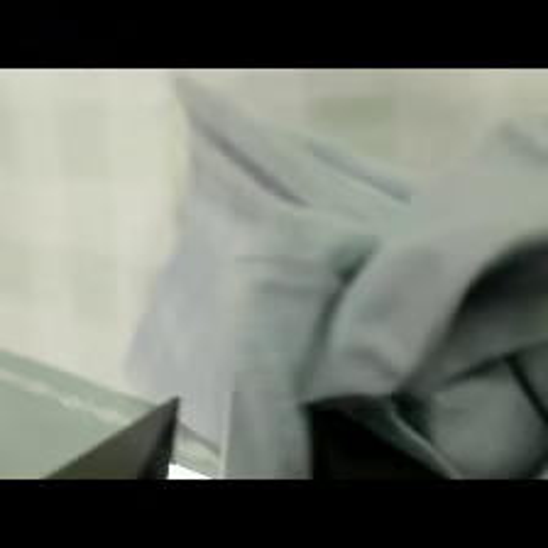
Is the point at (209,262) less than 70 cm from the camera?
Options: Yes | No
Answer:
Yes
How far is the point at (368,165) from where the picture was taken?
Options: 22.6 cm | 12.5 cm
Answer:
22.6 cm
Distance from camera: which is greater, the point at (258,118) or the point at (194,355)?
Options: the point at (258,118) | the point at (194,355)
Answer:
the point at (194,355)
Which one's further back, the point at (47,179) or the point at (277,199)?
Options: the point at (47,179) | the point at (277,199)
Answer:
the point at (47,179)
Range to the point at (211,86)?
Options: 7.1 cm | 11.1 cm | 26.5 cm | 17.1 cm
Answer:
26.5 cm
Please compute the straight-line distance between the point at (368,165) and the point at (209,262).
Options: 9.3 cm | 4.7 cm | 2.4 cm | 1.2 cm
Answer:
9.3 cm
